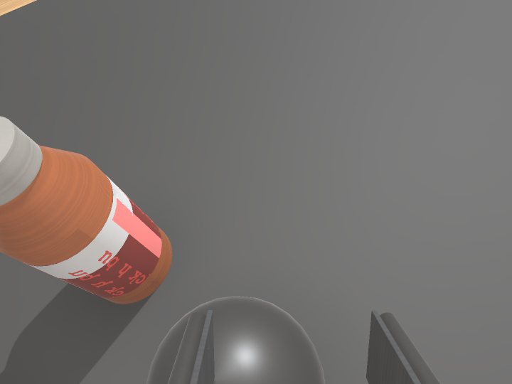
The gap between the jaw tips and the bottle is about 9.0 centimeters.
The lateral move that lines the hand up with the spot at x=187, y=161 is 5.6 centimeters to the left.
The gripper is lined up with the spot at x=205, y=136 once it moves 4.5 centimeters to the left and 4.7 centimeters up.
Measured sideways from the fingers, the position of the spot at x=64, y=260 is 8.6 centimeters to the left.
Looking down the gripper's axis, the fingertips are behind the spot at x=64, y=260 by 4.4 centimeters.
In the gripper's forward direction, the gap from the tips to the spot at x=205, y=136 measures 16.3 centimeters.
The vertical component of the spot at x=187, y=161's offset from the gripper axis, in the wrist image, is 3.1 centimeters up.
